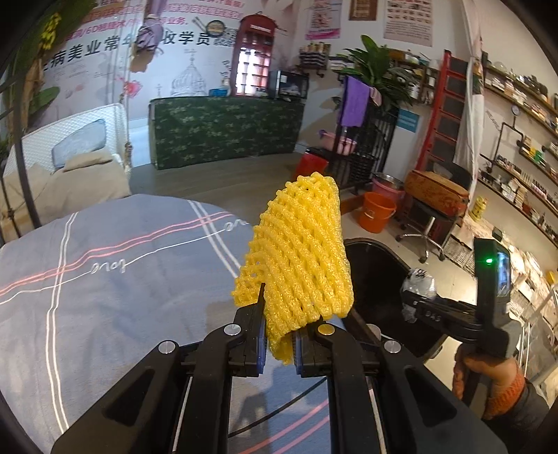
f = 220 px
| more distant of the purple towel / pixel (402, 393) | purple towel |
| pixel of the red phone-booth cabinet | (254, 56) |
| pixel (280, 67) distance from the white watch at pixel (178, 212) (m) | not in view |
